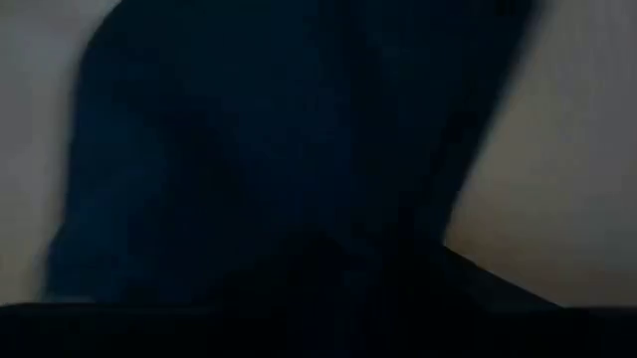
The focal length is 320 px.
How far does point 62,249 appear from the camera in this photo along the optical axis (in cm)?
15.7

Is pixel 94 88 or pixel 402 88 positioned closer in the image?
pixel 402 88

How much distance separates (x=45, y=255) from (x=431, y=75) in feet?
0.64

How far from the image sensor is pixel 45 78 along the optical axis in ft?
0.56

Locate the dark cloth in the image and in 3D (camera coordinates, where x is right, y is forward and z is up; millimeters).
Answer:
[279, 129], at (-16, 126, 20)

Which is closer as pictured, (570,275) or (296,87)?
(570,275)

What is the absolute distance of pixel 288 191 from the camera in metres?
0.12

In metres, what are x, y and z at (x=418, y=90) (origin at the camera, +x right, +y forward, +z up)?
(0.032, 0.106, 0.030)

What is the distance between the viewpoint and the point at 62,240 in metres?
0.16

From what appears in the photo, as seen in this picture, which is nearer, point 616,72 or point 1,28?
point 616,72

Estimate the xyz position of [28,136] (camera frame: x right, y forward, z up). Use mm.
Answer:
(-157, 171, 23)

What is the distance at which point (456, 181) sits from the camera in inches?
3.84

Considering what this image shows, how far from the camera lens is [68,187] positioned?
160 mm

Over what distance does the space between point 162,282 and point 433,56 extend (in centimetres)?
14.1

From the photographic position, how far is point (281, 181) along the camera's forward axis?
12.4 cm

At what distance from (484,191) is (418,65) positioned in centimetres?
4.6

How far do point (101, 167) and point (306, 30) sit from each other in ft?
0.39

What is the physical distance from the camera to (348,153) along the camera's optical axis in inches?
4.53
